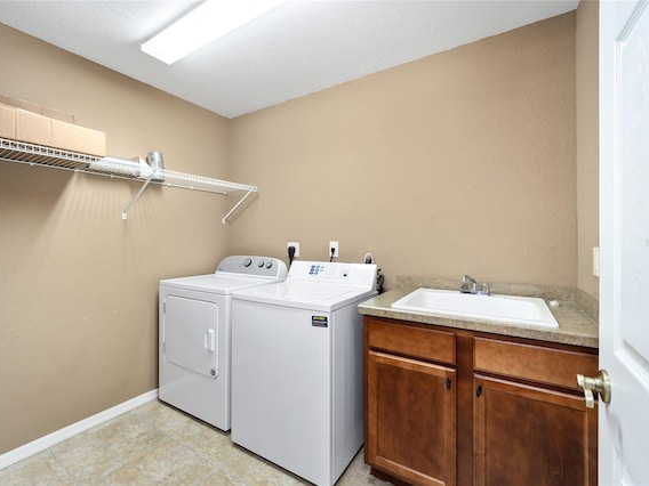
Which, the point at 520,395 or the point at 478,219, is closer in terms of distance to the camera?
the point at 520,395

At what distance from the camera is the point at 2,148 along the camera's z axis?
4.70ft

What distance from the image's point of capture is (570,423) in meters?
1.15

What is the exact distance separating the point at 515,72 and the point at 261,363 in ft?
7.16

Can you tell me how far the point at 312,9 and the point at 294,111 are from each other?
1.03m

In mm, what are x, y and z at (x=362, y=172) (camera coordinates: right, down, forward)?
(279, -516, 2285)

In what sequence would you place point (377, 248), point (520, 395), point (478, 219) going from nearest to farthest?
point (520, 395)
point (478, 219)
point (377, 248)

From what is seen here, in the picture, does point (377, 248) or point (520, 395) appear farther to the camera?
point (377, 248)

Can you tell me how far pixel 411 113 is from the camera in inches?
82.7

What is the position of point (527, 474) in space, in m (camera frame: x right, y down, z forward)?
(0.78, 0.90, 1.21)

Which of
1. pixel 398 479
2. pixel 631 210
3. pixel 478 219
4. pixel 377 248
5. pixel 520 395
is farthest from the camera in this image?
pixel 377 248

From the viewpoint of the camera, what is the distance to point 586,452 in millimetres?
1114

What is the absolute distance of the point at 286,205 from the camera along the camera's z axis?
267 cm

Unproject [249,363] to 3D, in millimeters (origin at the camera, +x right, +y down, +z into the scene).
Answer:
(-429, 690, 1774)

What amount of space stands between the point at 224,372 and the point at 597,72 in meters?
2.41

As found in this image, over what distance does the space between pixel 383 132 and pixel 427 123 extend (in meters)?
0.31

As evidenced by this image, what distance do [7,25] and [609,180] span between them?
279 cm

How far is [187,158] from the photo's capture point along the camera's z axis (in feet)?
8.66

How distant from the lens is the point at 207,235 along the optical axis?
9.21ft

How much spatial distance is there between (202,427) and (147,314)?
3.01 feet

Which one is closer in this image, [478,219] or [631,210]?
[631,210]

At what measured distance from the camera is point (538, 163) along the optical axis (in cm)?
172

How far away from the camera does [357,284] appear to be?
206 cm
